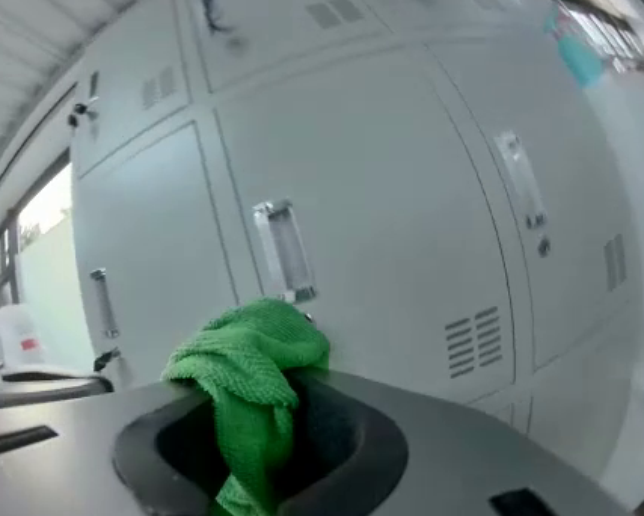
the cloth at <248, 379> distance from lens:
7.6 cm
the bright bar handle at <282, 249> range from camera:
23.6 cm
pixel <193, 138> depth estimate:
23.9 cm
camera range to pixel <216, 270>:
23.8 cm
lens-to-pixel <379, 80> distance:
23.3 cm
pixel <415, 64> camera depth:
23.2 cm
